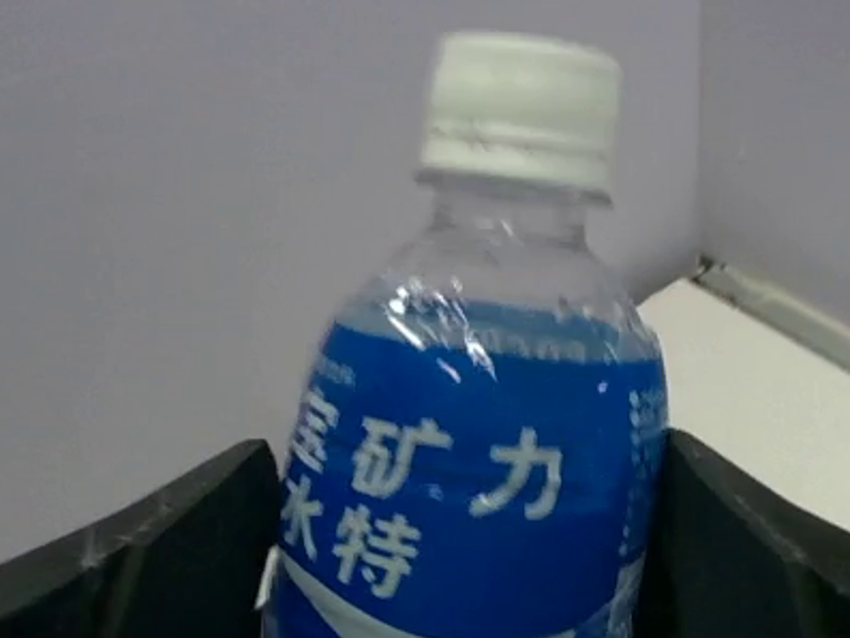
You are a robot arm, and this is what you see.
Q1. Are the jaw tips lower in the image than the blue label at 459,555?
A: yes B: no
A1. B

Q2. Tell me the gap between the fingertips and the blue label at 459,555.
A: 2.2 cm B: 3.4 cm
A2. B

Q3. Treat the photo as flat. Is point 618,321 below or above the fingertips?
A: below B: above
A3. B

